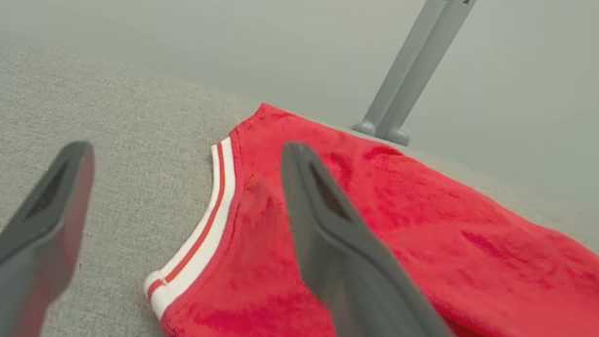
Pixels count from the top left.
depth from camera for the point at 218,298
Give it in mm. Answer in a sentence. The range from the camera to the point at 218,298 is 234 mm.
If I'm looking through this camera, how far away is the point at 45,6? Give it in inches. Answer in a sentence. In camera coordinates, the point at 45,6 has a depth of 24.8 in.
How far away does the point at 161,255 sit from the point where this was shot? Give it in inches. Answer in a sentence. The camera sees the point at 161,255 at a depth of 9.7 in.
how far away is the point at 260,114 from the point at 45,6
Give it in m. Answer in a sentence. distance from the point at 45,6 to the point at 260,114 is roughly 0.463 m
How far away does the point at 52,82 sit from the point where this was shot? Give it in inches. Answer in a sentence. Along the camera's viewing axis, the point at 52,82 is 13.2 in out.
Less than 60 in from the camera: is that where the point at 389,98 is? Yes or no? Yes
